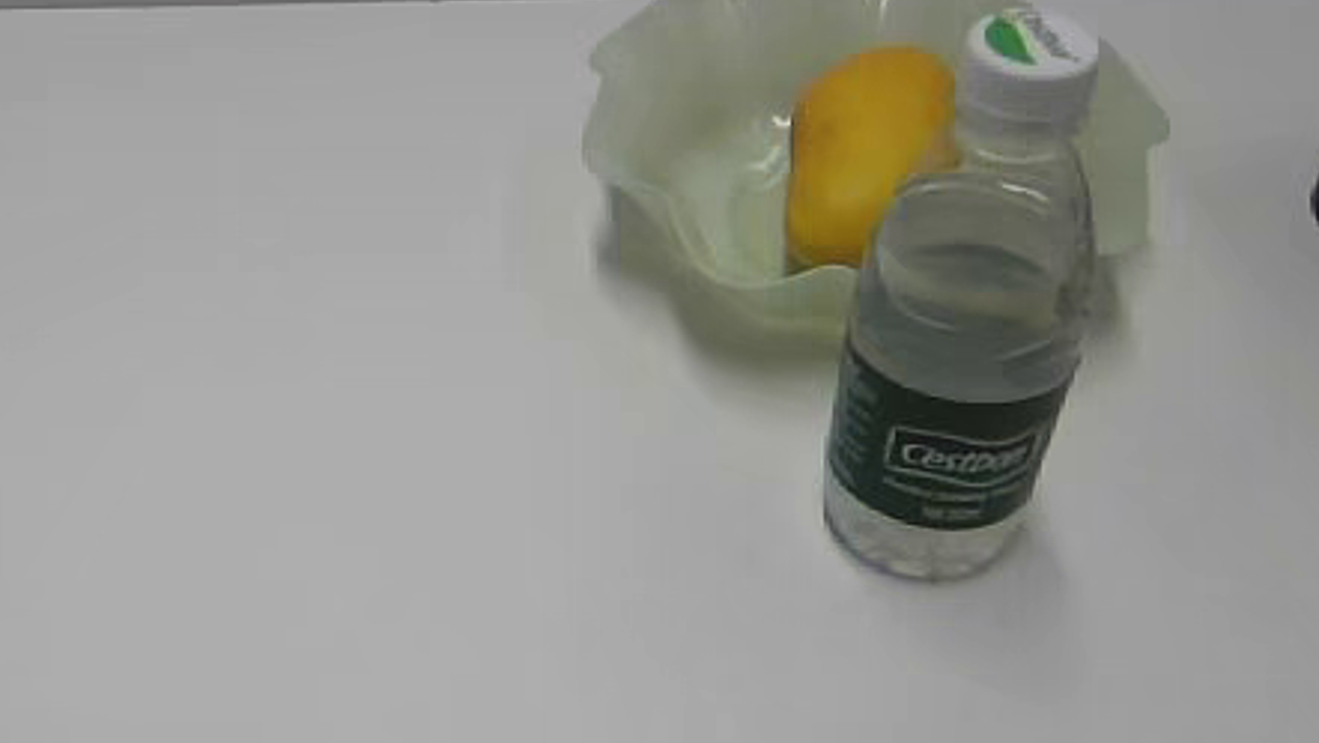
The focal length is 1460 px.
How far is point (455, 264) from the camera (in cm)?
56.6
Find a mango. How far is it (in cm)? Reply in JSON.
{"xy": [872, 120], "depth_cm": 53.3}
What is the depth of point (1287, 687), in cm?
42.6
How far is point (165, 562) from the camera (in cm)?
46.5
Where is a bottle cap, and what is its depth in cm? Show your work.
Location: (1025, 70)
Edges: (966, 53), (1094, 82)
Size in the image = sqrt((1094 - 966)^2 + (82 - 53)^2) = 131 px
Physical size ≈ 3.0 cm
Distance = focal length * physical size / size in the image = 1460 * 3.0 / 131 = 33.4 cm
